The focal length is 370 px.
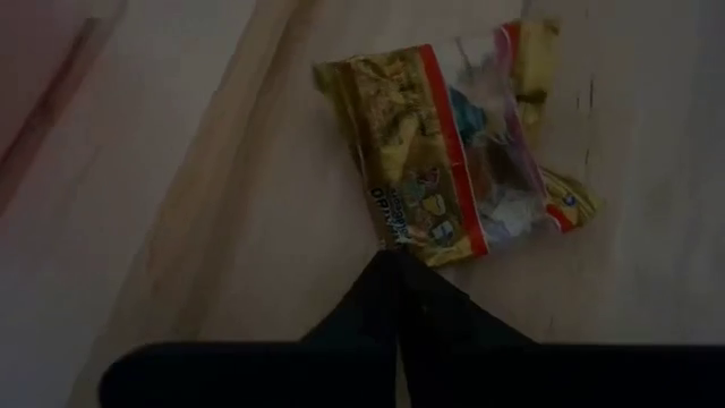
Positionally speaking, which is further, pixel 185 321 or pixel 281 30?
pixel 281 30

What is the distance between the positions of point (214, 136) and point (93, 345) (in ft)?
0.240

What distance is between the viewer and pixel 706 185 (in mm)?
130

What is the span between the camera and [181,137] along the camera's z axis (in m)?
0.124

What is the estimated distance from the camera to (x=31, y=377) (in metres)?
0.105

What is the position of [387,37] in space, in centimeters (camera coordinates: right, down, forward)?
(0.9, -6.3, 13.7)

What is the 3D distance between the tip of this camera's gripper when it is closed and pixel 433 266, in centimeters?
1.1

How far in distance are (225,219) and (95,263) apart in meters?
0.042

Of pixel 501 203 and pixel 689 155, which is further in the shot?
pixel 689 155

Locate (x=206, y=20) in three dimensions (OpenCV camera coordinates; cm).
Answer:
(-5.9, -6.9, 13.5)

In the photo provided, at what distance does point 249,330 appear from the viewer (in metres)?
0.111

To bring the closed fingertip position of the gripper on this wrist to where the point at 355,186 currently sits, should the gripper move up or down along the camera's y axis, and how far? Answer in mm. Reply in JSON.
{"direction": "up", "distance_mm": 26}

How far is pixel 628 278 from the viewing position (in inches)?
4.75

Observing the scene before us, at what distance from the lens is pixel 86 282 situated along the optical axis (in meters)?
0.111

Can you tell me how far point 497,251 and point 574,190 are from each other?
1.25 inches

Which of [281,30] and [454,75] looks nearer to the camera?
[454,75]

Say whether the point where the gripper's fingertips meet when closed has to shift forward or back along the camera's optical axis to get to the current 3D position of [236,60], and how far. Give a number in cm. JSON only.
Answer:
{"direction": "forward", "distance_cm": 2.2}

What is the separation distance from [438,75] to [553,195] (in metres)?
0.052

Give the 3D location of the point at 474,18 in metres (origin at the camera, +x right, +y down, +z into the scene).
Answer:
(0.042, -0.073, 0.141)

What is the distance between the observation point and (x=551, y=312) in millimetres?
116

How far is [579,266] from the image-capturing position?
12.1 cm

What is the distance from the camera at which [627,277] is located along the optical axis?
0.121m

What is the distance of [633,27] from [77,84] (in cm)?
21.0

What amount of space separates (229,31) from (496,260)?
12.5 centimetres

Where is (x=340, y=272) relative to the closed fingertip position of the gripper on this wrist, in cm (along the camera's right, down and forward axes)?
(-1.8, 0.2, 0.7)
